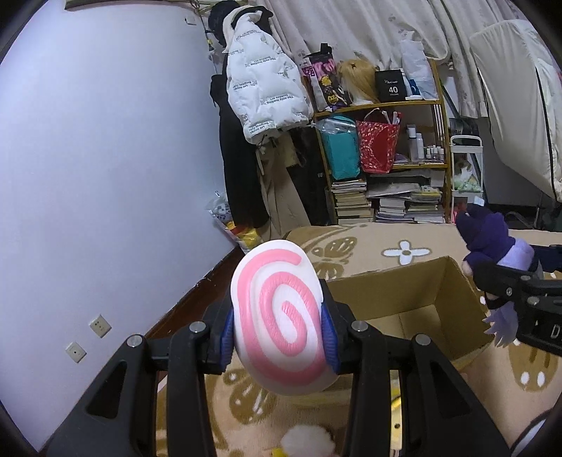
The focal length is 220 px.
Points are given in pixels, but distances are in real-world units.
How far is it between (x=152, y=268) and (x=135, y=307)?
0.221 meters

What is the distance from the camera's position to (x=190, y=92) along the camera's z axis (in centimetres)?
100.8

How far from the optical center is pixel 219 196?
1199 millimetres

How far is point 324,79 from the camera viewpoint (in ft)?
2.745

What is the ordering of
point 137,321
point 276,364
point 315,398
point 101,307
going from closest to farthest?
point 276,364 → point 315,398 → point 101,307 → point 137,321

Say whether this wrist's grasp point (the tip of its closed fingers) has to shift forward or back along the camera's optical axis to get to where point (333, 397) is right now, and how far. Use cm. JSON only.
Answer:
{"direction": "forward", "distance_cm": 4.1}

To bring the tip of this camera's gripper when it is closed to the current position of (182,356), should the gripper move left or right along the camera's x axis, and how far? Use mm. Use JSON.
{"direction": "left", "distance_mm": 31}

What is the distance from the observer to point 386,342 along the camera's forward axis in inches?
2.46

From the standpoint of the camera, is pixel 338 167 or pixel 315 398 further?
pixel 338 167

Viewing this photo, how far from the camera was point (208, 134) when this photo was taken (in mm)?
1138

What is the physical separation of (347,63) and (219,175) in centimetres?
96.3

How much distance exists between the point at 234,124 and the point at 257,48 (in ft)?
1.296

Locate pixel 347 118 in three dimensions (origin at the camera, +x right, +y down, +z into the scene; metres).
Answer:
(0.341, -0.541, 0.928)

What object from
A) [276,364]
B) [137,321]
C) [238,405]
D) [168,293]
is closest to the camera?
[276,364]

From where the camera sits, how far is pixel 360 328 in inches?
2.86

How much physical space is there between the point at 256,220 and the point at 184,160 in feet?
1.667

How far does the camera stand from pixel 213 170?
3.901 feet

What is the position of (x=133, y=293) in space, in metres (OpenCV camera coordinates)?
(-0.682, 0.300, 0.828)

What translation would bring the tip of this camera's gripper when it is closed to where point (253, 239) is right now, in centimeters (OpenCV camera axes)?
(-13.9, 2.2, 107.7)

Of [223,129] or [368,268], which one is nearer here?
[368,268]

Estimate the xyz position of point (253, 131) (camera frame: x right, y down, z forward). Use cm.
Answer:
(-9.4, -37.5, 76.7)

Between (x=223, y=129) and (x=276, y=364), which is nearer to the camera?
(x=276, y=364)

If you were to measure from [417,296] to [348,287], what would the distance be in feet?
0.404

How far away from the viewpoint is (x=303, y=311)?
0.301 feet

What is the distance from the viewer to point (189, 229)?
3.584 ft

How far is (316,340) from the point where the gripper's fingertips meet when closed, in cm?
5.1

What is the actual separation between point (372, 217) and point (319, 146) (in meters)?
0.490
